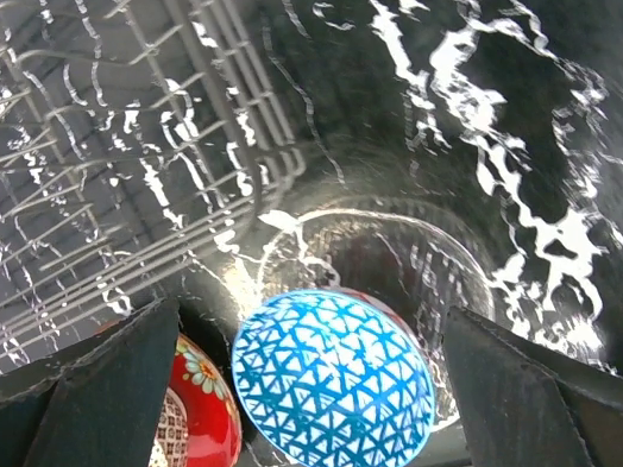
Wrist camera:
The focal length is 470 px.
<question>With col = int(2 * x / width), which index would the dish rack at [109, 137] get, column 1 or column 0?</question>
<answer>column 0</answer>
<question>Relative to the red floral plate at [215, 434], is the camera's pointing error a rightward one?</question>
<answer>yes</answer>
